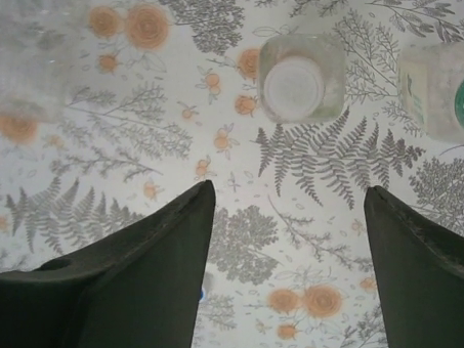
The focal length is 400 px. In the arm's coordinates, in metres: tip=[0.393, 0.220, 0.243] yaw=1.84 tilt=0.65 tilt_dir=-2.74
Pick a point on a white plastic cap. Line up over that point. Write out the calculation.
White plastic cap: pixel (293, 86)
Where the gripper would land: (317, 104)
Error right in the picture ≈ -0.006 m
Error up in the picture ≈ 0.031 m
Picture right, in the arm's axes = (cos(yaw), sin(yaw)) = (cos(1.84), sin(1.84)) = (-0.266, 0.964)
Picture up, in the arm's axes = (-sin(yaw), cos(yaw)) = (-0.964, -0.266)
Move = error right × picture right + error up × picture up = -0.006 × (-0.266, 0.964) + 0.031 × (-0.964, -0.266) = (-0.028, -0.014) m
Target = tip + move = (0.393, 0.220) + (-0.028, -0.014) = (0.365, 0.206) m
Distance to move = √((-0.028)² + (-0.014)²) = 0.031 m
Already lined up (within 0.02 m)? 0.031 ≥ 0.02, so no
